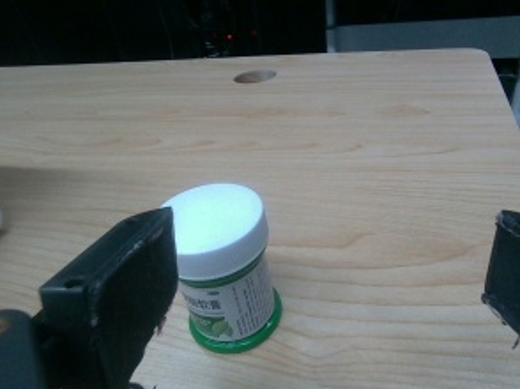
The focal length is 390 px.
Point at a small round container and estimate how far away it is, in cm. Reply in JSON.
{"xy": [232, 297], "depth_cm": 13.4}
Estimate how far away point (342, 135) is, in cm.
29.2
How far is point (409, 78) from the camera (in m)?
0.378
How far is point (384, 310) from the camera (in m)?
0.158
